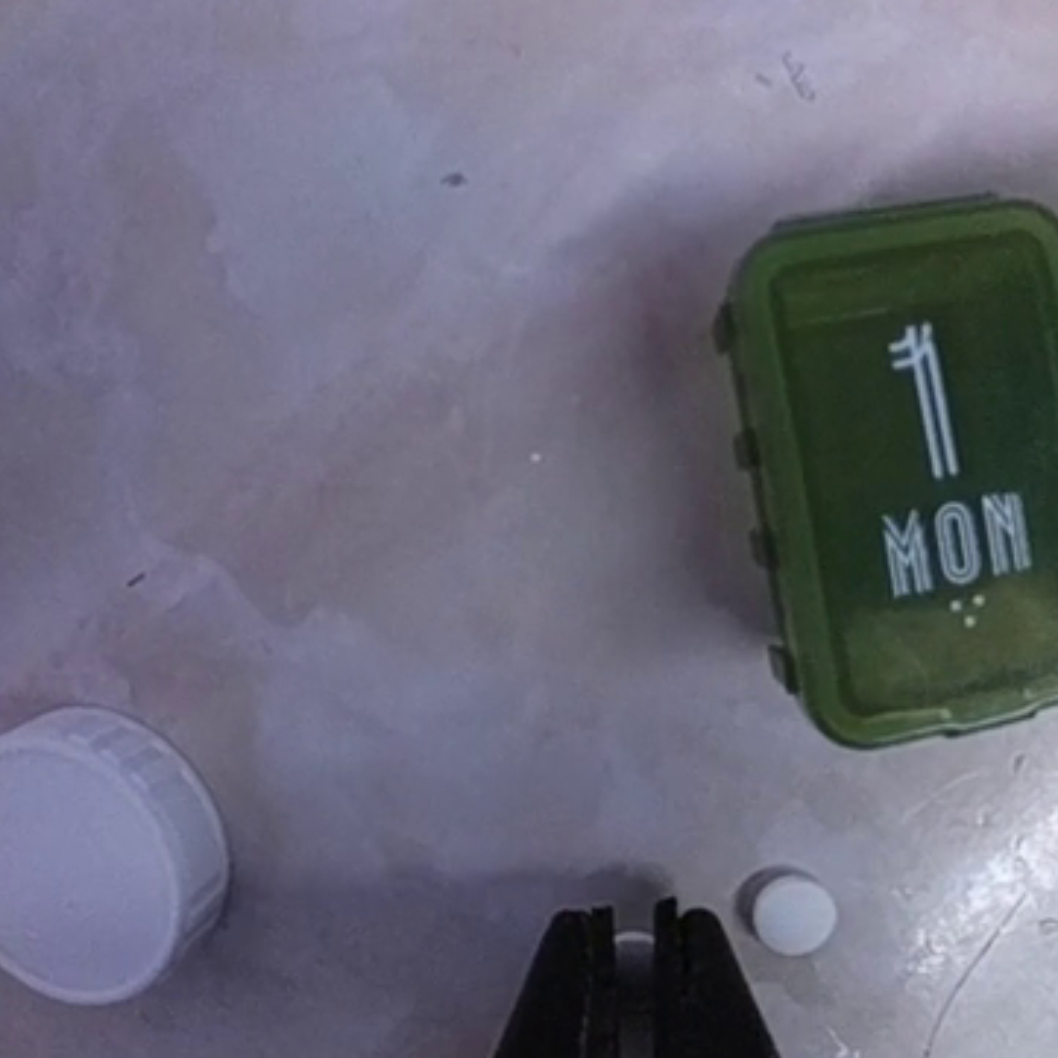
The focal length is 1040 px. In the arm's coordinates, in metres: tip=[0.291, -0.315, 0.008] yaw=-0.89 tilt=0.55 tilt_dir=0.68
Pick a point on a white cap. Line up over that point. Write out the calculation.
White cap: at (83, 854)
Where the gripper would land: (631, 943)
Gap right in the image ≈ -0.052 m
Gap up in the image ≈ 0.011 m
Image right, in the arm's axes = (cos(yaw), sin(yaw)) = (cos(-0.89), sin(-0.89)) = (0.629, -0.777)
Image up, in the arm's axes = (-sin(yaw), cos(yaw)) = (0.777, 0.629)
Move = gap right × image right + gap up × image up = -0.052 × (0.629, -0.777) + 0.011 × (0.777, 0.629) = (-0.024, 0.047) m
Target = tip + move = (0.291, -0.315) + (-0.024, 0.047) = (0.267, -0.268) m
Distance to move = √((-0.024)² + 0.047²) = 0.053 m
Lined up before moving (within 0.02 m)? 0.053 ≥ 0.02, so no
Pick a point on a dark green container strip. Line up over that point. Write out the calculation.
Dark green container strip: at (1041, 444)
Where the gripper would land: (631, 943)
Gap right in the image ≈ 0.033 m
Gap up in the image ≈ 0.047 m
Image right, in the arm's axes = (cos(yaw), sin(yaw)) = (cos(-0.89), sin(-0.89)) = (0.629, -0.777)
Image up, in the arm's axes = (-sin(yaw), cos(yaw)) = (0.777, 0.629)
Move = gap right × image right + gap up × image up = 0.033 × (0.629, -0.777) + 0.047 × (0.777, 0.629) = (0.057, 0.004) m
Target = tip + move = (0.291, -0.315) + (0.057, 0.004) = (0.348, -0.311) m
Distance to move = √(0.057² + 0.004²) = 0.057 m
Lined up before moving (within 0.02 m)? 0.057 ≥ 0.02, so no
